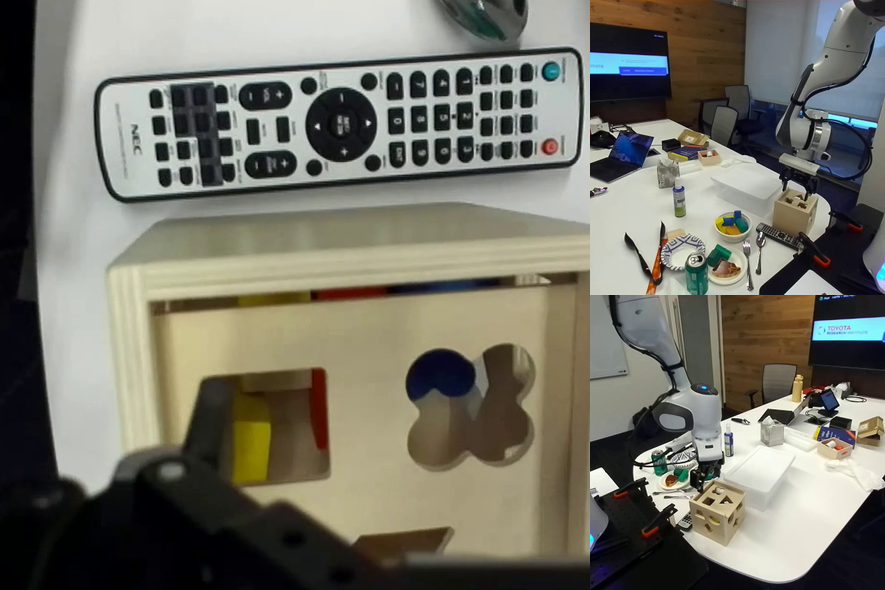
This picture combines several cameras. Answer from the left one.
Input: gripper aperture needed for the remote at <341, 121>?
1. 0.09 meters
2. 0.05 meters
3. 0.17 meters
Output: 2.
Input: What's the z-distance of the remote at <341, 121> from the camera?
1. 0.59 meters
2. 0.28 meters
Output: 2.
